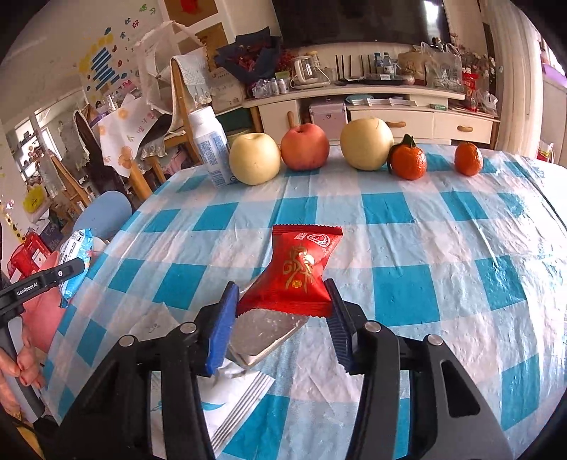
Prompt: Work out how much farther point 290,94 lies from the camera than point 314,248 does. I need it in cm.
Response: 97.1 centimeters.

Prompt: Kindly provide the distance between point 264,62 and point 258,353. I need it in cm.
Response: 146.0 centimeters.

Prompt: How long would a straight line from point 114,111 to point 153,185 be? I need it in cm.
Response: 69.7 centimeters.

